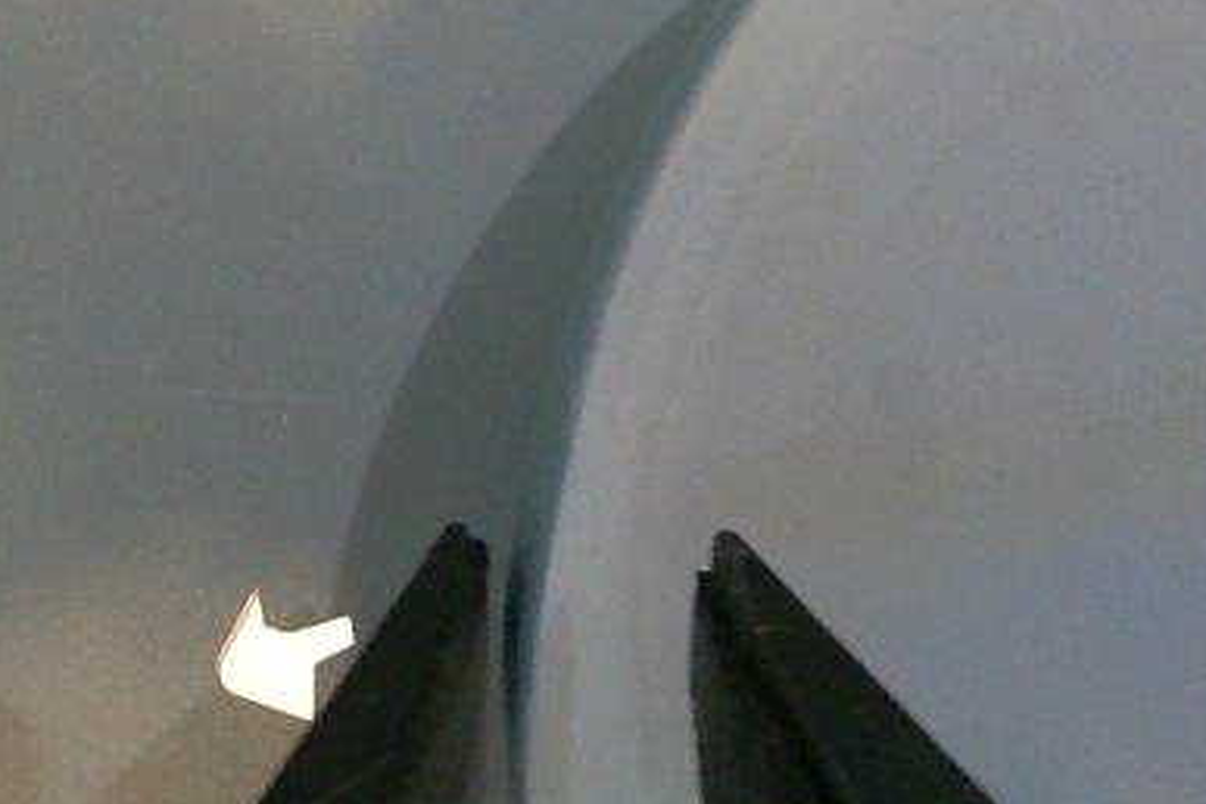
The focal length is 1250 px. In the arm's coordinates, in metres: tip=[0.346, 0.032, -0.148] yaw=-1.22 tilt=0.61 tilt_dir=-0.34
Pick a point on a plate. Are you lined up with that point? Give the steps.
Plate: pixel (1042, 297)
Where the gripper would land if lowered straight down: (516, 529)
Offset right in the image: about 0.064 m
Offset up in the image: about 0.021 m
Image right, in the arm's axes = (cos(yaw), sin(yaw)) = (cos(-1.22), sin(-1.22)) = (0.344, -0.939)
Image up, in the arm's axes = (-sin(yaw), cos(yaw)) = (0.939, 0.344)
Move = offset right * image right + offset up * image up = 0.064 * (0.344, -0.939) + 0.021 * (0.939, 0.344) = (0.042, -0.053) m
New position = tip + move = (0.346, 0.032) + (0.042, -0.053) = (0.388, -0.021) m
Distance to move = sqrt(0.042^2 + (-0.053)^2) = 0.068 m
Lined up (within 0.02 m)? 0.068 >= 0.02, so no
